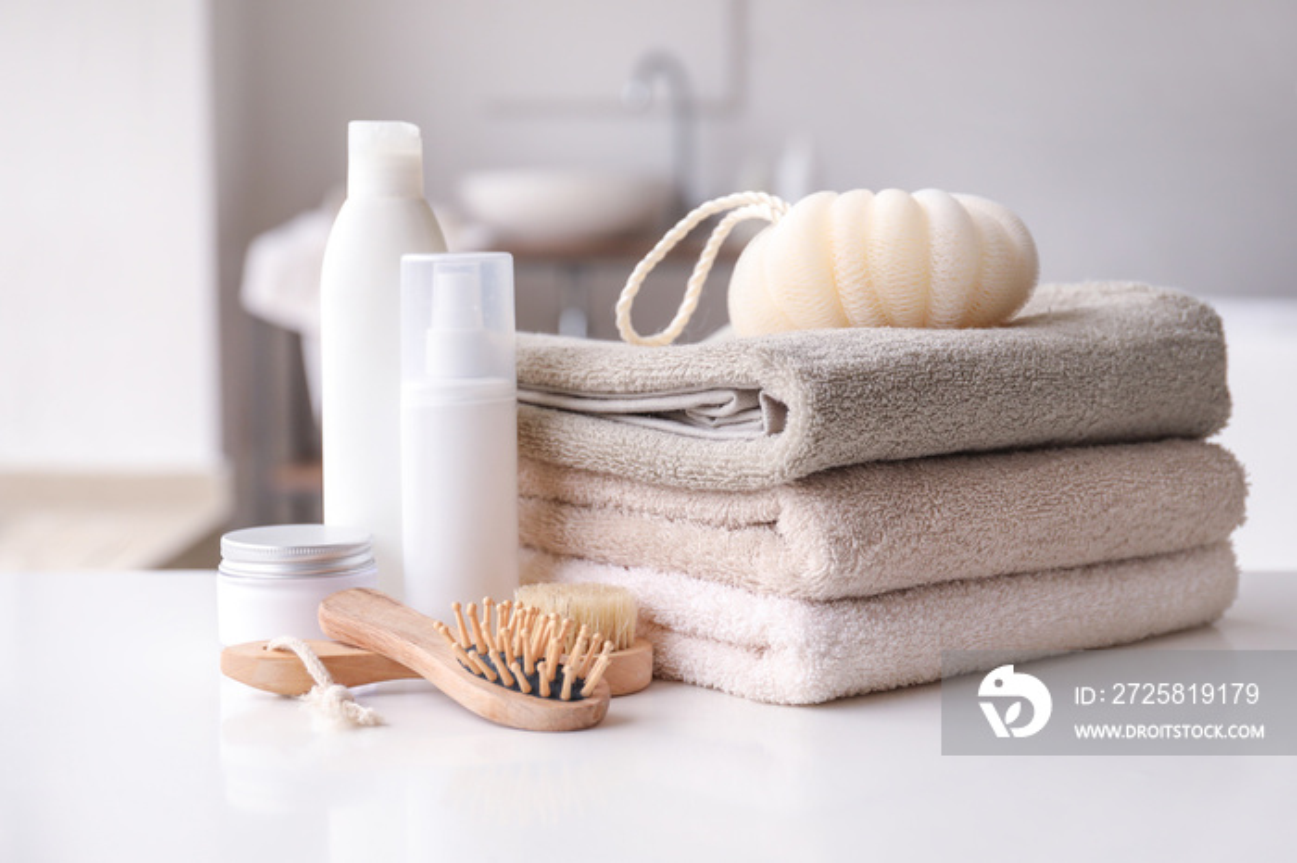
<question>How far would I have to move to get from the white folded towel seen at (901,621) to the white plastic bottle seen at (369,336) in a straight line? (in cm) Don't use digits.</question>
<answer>twenty-five centimetres</answer>
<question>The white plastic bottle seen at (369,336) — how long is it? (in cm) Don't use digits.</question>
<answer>twenty centimetres</answer>
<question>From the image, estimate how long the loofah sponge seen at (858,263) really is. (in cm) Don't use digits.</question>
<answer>seventeen centimetres</answer>
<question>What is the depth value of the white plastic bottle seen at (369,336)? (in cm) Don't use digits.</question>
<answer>eighty-six centimetres</answer>
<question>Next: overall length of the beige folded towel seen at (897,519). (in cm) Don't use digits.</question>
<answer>twenty-nine centimetres</answer>
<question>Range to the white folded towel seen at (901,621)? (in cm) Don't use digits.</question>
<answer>eighty centimetres</answer>
